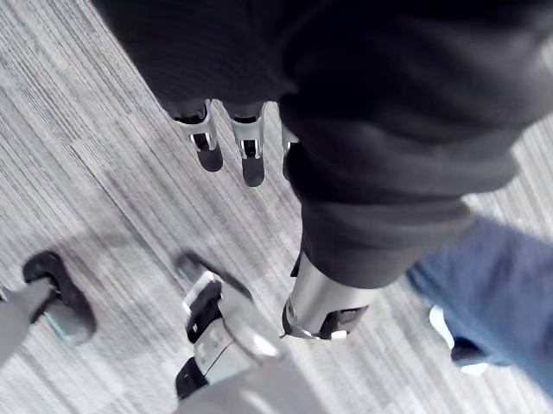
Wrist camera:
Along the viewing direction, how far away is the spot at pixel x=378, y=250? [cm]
8.3 cm

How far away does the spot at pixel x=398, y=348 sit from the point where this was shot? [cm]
69.2 cm

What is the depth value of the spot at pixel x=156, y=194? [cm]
54.5 cm

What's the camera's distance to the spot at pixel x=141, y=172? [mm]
537 mm

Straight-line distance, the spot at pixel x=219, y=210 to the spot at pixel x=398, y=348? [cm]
57.7 cm

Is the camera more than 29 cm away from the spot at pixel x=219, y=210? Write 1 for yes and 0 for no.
1

